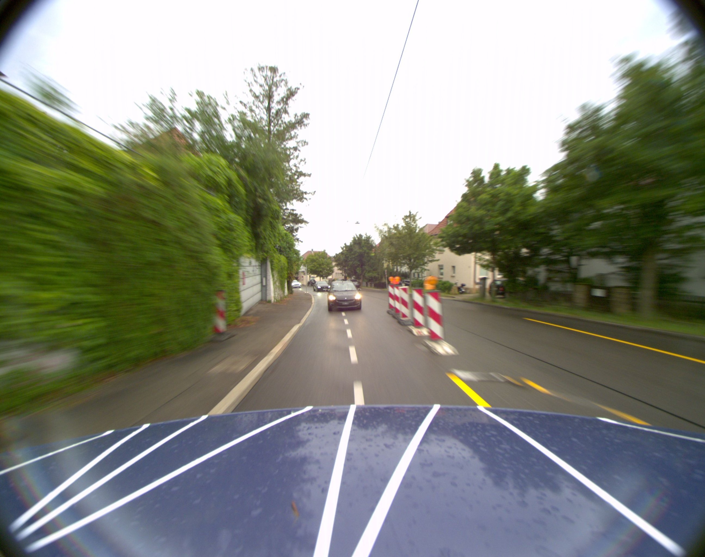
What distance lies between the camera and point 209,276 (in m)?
5.30

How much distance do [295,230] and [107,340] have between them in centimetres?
2328

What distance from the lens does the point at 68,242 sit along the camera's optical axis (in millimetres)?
3249

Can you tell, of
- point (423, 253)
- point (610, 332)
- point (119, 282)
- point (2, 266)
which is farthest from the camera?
point (423, 253)

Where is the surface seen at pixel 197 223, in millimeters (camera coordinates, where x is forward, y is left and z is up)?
(4957, 3140, 1156)

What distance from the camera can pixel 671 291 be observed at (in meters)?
9.19

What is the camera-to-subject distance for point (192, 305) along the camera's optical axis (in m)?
4.86

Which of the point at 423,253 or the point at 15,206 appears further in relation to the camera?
the point at 423,253

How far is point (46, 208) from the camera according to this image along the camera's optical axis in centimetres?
297

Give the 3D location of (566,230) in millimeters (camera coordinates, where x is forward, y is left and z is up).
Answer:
(9303, -8012, 1904)

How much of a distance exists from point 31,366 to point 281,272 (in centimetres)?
1401

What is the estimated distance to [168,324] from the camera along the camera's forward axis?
4.45 m

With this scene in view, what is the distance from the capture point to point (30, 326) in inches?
113

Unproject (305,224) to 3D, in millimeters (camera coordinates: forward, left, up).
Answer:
(27788, 5456, 6329)

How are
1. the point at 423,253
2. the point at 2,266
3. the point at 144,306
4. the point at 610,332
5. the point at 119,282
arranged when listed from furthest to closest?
1. the point at 423,253
2. the point at 610,332
3. the point at 144,306
4. the point at 119,282
5. the point at 2,266

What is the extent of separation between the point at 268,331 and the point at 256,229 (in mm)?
5774

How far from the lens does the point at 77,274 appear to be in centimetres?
333

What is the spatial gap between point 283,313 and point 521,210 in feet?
38.9

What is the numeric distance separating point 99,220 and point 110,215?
0.17 m

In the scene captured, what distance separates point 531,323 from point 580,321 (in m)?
1.56

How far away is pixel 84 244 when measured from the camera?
3.42m

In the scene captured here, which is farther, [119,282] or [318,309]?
[318,309]

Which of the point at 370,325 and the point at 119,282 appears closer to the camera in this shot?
the point at 119,282
